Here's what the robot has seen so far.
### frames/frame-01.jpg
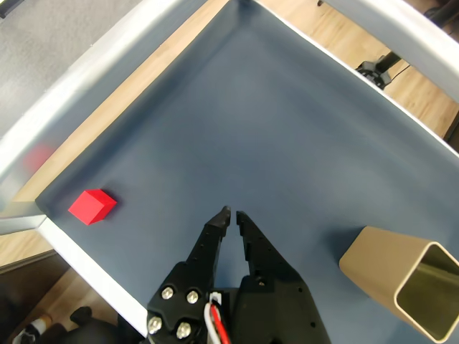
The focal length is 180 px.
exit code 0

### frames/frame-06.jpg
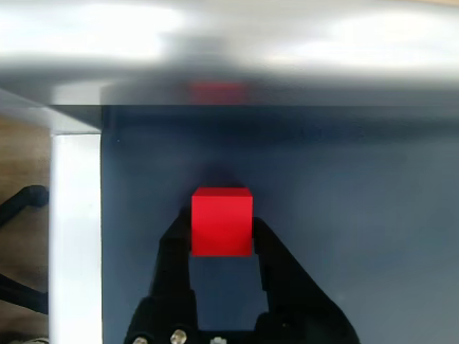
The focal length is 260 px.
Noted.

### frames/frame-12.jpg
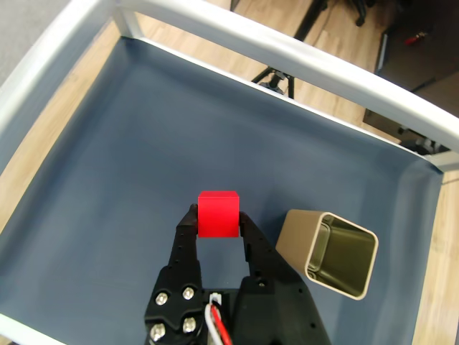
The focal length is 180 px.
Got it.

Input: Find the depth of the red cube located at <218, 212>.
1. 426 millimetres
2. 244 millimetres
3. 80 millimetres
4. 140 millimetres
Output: 4. 140 millimetres
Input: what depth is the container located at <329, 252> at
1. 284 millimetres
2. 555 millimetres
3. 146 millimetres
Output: 1. 284 millimetres
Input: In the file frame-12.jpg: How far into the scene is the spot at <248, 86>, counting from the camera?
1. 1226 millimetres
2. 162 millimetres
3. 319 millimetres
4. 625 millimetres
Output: 3. 319 millimetres
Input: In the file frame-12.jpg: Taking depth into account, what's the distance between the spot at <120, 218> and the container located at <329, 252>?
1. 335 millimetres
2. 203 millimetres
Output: 1. 335 millimetres
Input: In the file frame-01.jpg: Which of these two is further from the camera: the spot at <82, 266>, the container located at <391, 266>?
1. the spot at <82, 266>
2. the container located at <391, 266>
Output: 1. the spot at <82, 266>
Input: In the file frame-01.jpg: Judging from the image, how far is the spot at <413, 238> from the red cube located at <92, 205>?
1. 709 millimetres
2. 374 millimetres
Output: 2. 374 millimetres
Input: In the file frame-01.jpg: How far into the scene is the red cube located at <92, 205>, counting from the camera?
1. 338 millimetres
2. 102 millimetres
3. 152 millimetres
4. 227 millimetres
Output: 4. 227 millimetres
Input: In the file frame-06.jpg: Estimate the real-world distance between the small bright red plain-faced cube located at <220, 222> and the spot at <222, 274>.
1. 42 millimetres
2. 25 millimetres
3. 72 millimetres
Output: 1. 42 millimetres
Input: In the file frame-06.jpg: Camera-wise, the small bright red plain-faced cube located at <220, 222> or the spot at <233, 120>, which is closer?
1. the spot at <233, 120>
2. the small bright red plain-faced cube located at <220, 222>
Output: 2. the small bright red plain-faced cube located at <220, 222>
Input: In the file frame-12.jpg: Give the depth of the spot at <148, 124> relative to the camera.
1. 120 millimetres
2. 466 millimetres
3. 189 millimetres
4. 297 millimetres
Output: 4. 297 millimetres
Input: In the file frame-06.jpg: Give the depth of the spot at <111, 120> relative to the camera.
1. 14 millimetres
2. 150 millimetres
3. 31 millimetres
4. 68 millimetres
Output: 2. 150 millimetres
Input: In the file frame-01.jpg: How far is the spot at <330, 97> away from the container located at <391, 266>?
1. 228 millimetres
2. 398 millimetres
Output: 1. 228 millimetres
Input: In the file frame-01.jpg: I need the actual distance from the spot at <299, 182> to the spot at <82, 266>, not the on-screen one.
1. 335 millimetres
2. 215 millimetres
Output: 1. 335 millimetres
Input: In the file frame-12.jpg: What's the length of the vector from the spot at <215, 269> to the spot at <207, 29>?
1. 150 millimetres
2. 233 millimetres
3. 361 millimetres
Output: 3. 361 millimetres
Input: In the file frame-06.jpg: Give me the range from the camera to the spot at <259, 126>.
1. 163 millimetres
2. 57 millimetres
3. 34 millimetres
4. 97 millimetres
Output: 1. 163 millimetres
